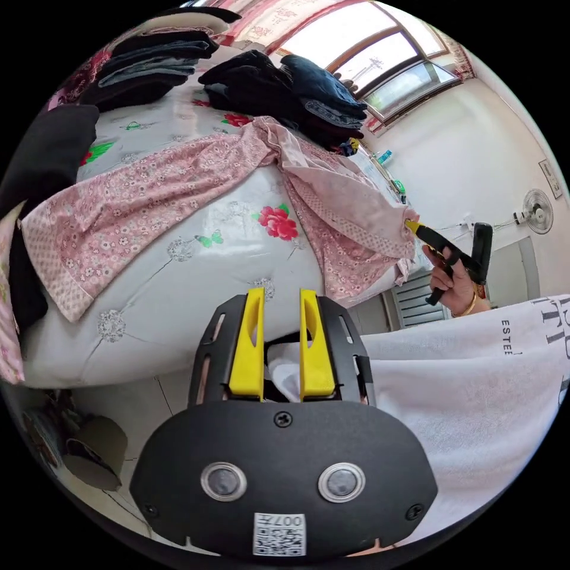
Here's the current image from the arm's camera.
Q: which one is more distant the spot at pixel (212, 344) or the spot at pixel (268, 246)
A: the spot at pixel (268, 246)
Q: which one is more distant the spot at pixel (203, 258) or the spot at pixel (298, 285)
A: the spot at pixel (298, 285)
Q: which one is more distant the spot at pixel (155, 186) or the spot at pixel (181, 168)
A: the spot at pixel (181, 168)
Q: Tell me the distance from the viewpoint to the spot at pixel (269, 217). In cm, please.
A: 26.6 cm
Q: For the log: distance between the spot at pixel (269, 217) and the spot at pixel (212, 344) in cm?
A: 24.1 cm
